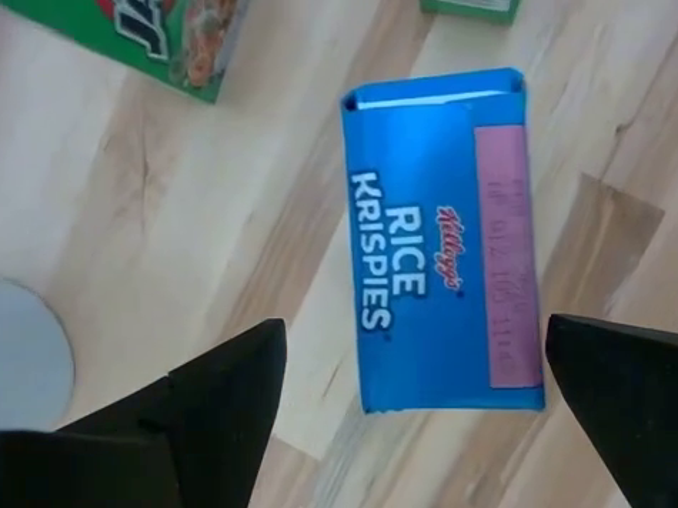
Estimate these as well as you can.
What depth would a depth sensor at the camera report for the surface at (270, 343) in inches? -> 3.8
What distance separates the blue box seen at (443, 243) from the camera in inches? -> 3.6
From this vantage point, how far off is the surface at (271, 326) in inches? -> 4.1
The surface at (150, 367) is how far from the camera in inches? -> 10.1
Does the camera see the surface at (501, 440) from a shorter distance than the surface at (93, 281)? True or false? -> True
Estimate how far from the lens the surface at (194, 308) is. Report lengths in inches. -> 9.7
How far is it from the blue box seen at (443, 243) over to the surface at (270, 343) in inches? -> 1.6
